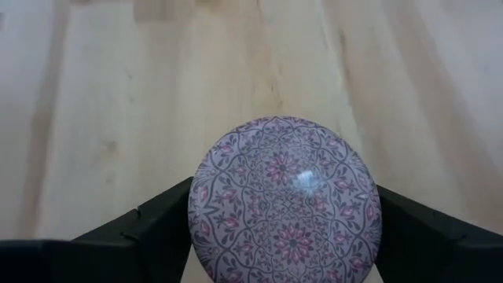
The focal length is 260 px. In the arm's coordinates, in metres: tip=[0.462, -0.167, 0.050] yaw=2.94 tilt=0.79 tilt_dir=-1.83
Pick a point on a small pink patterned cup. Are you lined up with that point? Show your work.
Small pink patterned cup: at (284, 200)
Going straight down, the gripper lands at: (277, 188)
Gap right in the image ~ -0.003 m
Gap up in the image ~ -0.012 m
Image right, in the arm's axes = (cos(yaw), sin(yaw)) = (cos(2.94), sin(2.94)) = (-0.980, 0.200)
Image up, in the arm's axes = (-sin(yaw), cos(yaw)) = (-0.200, -0.980)
Move = gap right * image right + gap up * image up = -0.003 * (-0.980, 0.200) + (-0.012) * (-0.200, -0.980) = (0.005, 0.011) m
Target = tip + move = (0.462, -0.167) + (0.005, 0.011) = (0.467, -0.156) m
Length of the move = sqrt(0.005**2 + 0.011**2) = 0.012 m
Lined up (within 0.02 m)? 0.012 < 0.02, so yes
